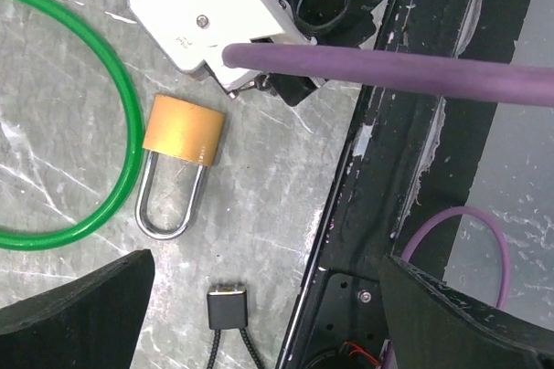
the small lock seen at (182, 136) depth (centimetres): 31
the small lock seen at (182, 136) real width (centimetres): 5
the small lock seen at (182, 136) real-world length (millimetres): 113
